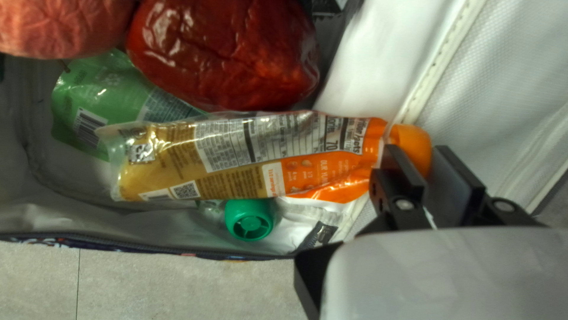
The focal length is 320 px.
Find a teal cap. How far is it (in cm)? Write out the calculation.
Pixel: (249, 221)
Opposite edges: (225, 220), (272, 219)
Span in pixels = sqrt((272 - 225)^2 + (220 - 219)^2) = 47 px
Real span ≈ 2.9 cm
Depth = focal length * real span / span in pixels = 320 * 2.9 / 47 = 19.7 cm
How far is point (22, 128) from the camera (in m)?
0.191
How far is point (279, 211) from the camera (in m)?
0.198
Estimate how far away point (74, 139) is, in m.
0.195
